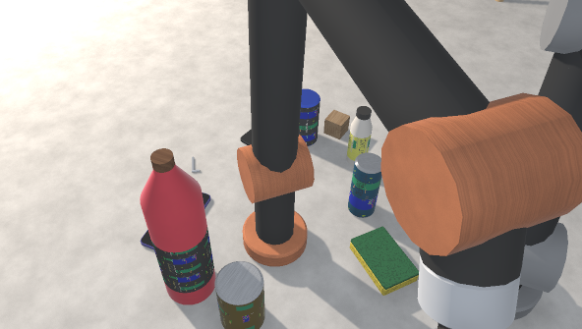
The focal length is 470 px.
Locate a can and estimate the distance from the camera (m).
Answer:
(241, 298), 0.693 m

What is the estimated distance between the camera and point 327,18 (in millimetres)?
386

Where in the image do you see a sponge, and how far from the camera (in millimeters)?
(383, 260), 844 millimeters

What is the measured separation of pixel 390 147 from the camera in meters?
0.34

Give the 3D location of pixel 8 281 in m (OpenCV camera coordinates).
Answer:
(-0.504, 0.209, 0.821)

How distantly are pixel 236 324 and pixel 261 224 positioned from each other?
172mm

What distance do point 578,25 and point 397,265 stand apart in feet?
1.51

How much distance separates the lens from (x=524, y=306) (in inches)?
30.76

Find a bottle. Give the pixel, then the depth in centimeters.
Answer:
(359,134), 97.7 centimeters

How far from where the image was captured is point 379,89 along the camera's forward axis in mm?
354

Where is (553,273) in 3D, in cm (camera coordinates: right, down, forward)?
(38.0, 15.7, 71.3)

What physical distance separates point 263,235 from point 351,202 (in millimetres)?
194

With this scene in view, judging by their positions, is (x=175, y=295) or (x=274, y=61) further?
(x=175, y=295)

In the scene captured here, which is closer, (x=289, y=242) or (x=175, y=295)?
(x=175, y=295)

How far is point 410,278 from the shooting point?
82.5 centimetres

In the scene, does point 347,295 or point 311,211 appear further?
point 311,211

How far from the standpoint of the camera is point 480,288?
1.097ft

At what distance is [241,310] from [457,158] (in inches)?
19.66

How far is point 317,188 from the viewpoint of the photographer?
39.18 inches

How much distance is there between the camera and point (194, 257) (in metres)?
0.72
